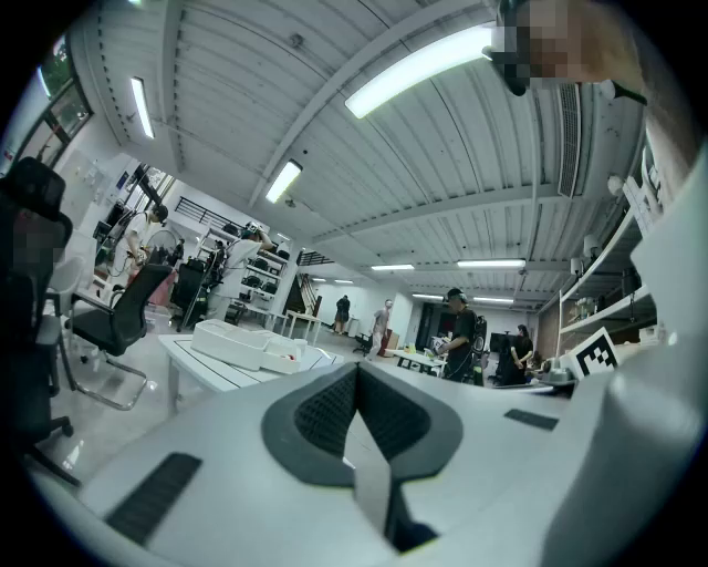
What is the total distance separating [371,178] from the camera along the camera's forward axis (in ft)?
6.927

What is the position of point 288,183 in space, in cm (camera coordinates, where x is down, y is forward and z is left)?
(-138.3, 203.2, 92.6)

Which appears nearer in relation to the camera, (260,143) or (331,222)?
(260,143)

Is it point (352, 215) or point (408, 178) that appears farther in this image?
point (352, 215)

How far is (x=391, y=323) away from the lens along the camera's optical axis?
489.3 centimetres

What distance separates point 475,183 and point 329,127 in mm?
1833

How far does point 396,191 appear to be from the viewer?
2.194m

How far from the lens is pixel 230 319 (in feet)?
8.476

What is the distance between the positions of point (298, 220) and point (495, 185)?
3890 millimetres

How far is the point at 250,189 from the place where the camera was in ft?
9.448

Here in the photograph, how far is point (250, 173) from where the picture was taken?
7.879 ft

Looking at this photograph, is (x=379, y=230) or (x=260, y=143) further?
(x=379, y=230)

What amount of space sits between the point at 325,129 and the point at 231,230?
2786 millimetres

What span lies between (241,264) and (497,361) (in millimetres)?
7596

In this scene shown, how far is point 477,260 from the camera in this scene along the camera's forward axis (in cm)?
251.1

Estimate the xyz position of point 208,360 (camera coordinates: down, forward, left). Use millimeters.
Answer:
(248, 400, 465)

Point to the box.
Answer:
(238, 342)

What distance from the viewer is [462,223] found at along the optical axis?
2.328m
